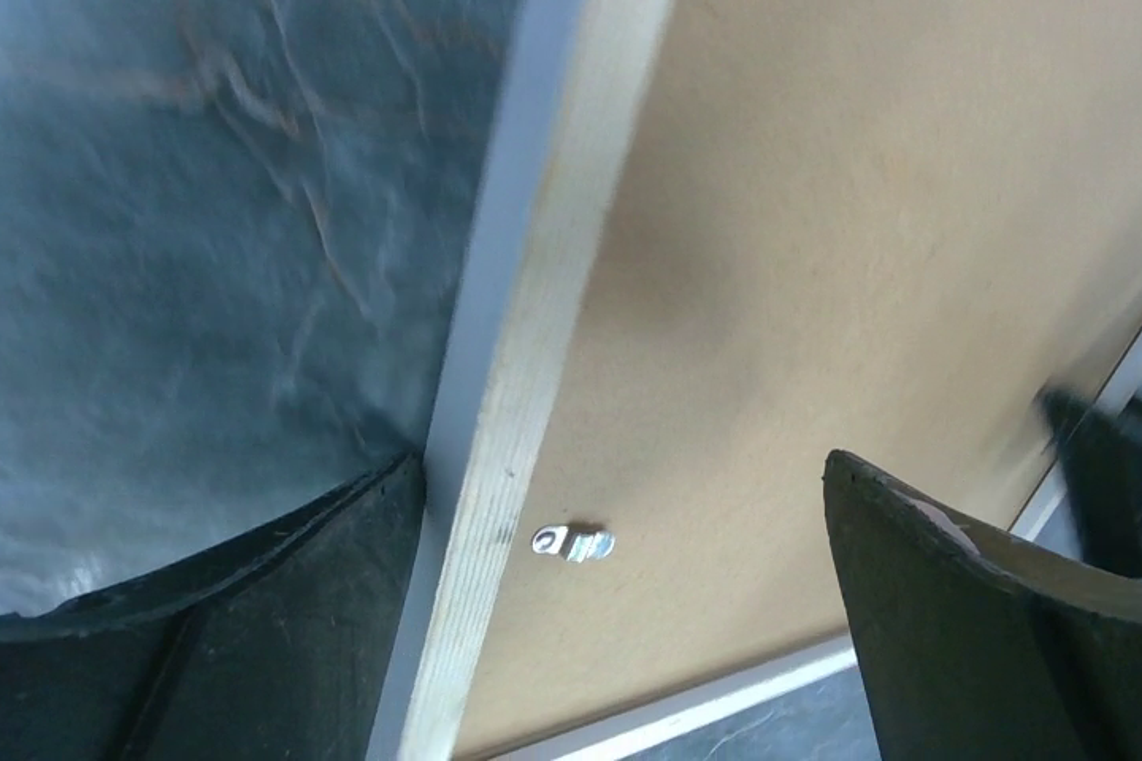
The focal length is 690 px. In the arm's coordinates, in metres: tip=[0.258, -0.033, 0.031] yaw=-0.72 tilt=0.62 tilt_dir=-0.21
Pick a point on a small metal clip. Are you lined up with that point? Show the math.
Small metal clip: pixel (576, 543)
Spot straight below the gripper: (578, 422)
Error right in the picture ~ -0.002 m
Error up in the picture ~ -0.040 m
Picture right, in the arm's axes = (cos(yaw), sin(yaw)) = (cos(-0.72), sin(-0.72)) = (0.752, -0.659)
Picture up, in the arm's axes = (-sin(yaw), cos(yaw)) = (0.659, 0.752)
Move = error right * picture right + error up * picture up = -0.002 * (0.752, -0.659) + (-0.040) * (0.659, 0.752) = (-0.028, -0.029) m
New position = tip + move = (0.258, -0.033) + (-0.028, -0.029) = (0.230, -0.062) m
Distance to move = sqrt((-0.028)**2 + (-0.029)**2) = 0.040 m
Lined up (within 0.02 m)? 0.040 >= 0.02, so no
